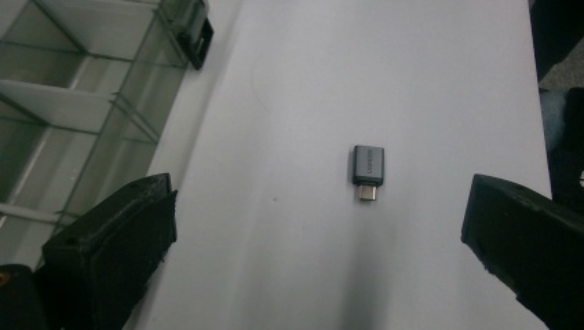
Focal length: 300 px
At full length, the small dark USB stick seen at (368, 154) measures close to 26 mm.
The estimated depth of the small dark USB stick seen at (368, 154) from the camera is 146 mm.
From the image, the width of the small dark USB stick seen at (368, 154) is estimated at 14 mm.
